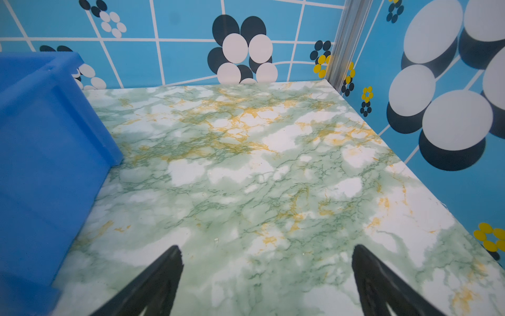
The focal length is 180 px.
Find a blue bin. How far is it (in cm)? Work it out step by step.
Location: (60, 153)
Opposite edges: (61, 52), (61, 263)
Size in pixels = 263 - 52 = 211 px
Real size: about 17.1 cm
Distance from the camera = focal length * real size / size in pixels = 180 * 17.1 / 211 = 14.6 cm
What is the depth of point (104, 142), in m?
0.19
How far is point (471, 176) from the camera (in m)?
0.23
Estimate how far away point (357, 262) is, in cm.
8.8
